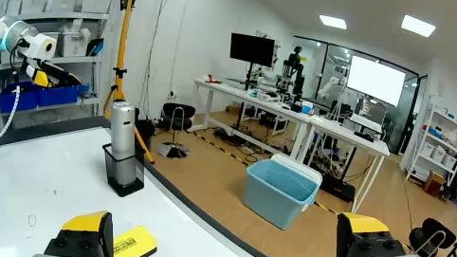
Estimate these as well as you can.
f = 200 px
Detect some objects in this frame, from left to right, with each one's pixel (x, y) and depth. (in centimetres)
1. white storage bin: [74, 44], 131.4 cm
2. silver cylindrical bottle: [122, 119], 36.0 cm
3. black mesh pen holder: [125, 176], 38.7 cm
4. black monitor: [258, 50], 232.7 cm
5. light blue plastic bin: [278, 192], 131.1 cm
6. white display screen: [381, 82], 147.1 cm

